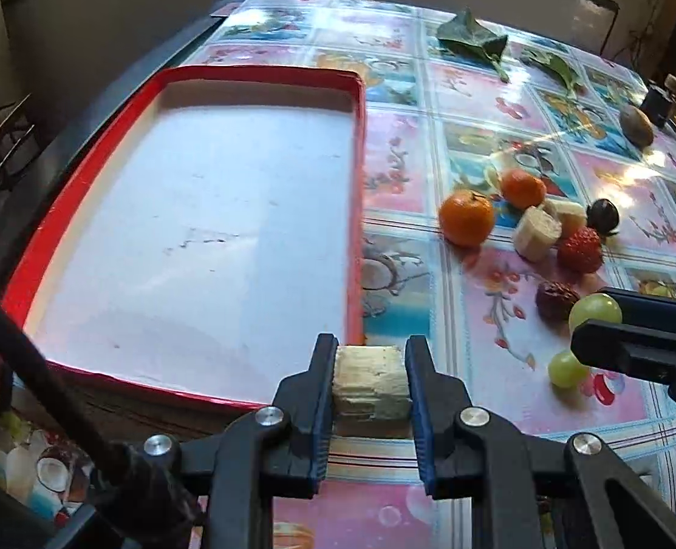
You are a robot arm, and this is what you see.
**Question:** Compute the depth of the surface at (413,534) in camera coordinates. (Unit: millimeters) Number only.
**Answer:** 131

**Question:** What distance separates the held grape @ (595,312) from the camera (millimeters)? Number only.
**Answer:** 141

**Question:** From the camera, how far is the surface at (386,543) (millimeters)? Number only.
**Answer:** 129

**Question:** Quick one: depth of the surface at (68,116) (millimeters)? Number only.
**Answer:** 1414

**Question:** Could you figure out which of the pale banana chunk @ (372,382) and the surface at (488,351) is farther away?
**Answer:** surface at (488,351)

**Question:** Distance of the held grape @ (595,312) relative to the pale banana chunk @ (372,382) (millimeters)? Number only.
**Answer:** 116

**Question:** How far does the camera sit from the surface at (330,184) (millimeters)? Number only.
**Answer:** 252

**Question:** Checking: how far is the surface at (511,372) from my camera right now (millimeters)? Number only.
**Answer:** 181

